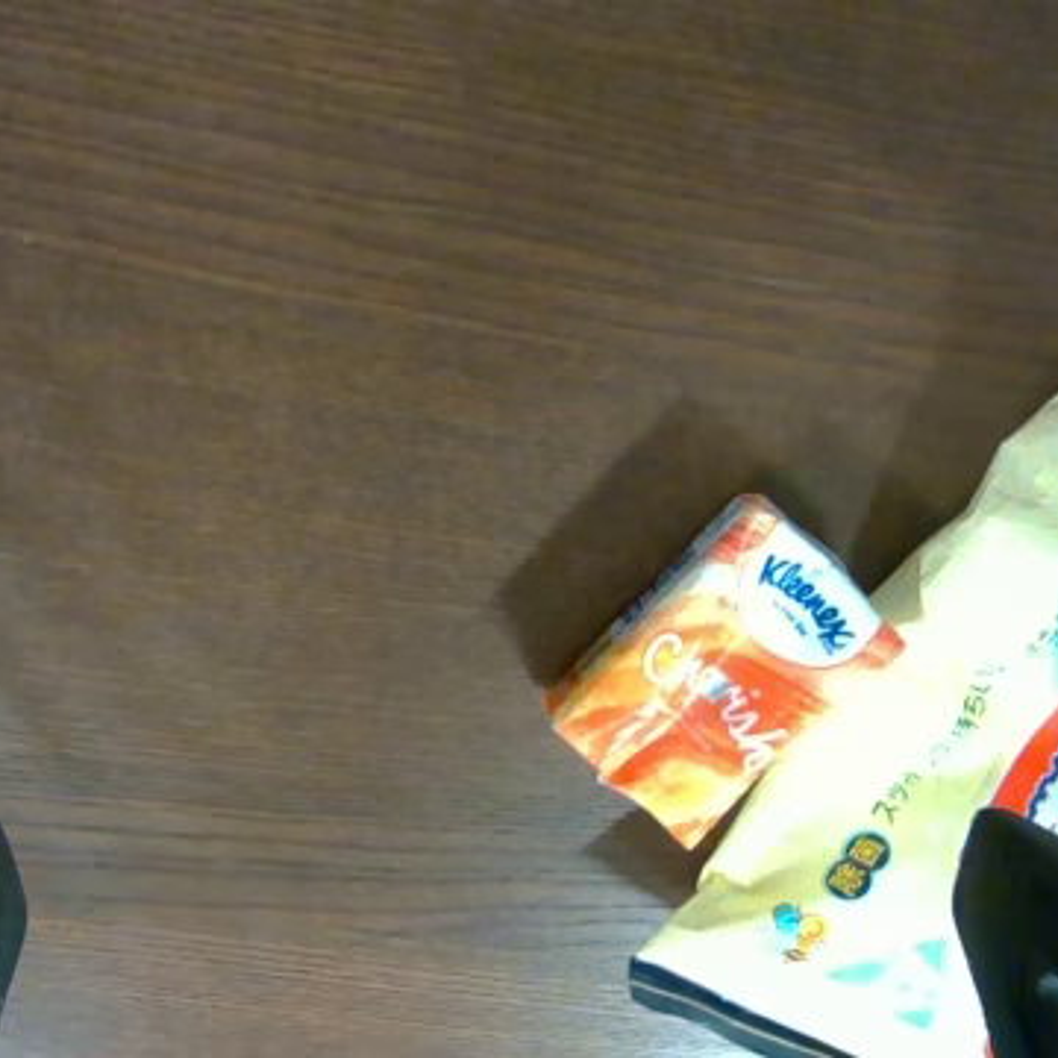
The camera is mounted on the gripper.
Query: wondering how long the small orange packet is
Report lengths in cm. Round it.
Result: 8 centimeters.
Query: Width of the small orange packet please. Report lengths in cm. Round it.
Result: 5 centimeters.
